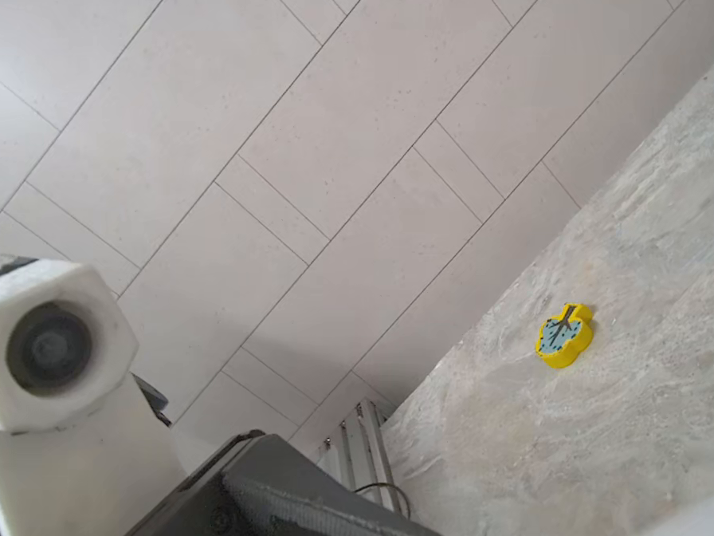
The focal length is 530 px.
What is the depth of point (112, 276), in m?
0.581
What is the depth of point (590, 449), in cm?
38.4
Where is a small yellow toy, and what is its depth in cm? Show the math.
Pixel: (564, 336)
Edges: (542, 358), (591, 310)
Size in the image = √((591 - 542)² + (358 - 310)²) = 69 px
True size ≈ 5.8 cm
Distance = focal length × true size / size in the image = 530 × 5.8 / 69 = 44.6 cm
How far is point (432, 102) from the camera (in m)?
0.582
